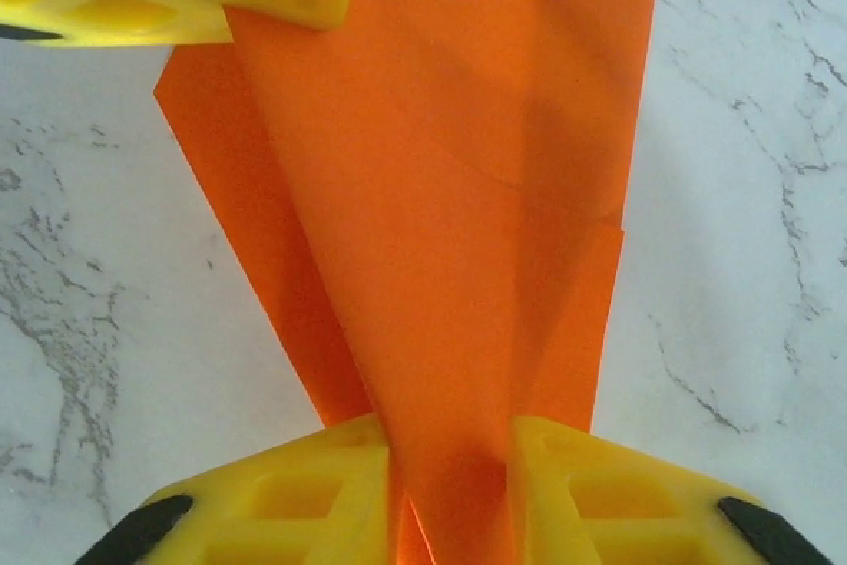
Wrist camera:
fingertips → the paper located at [456, 164]: 5 cm
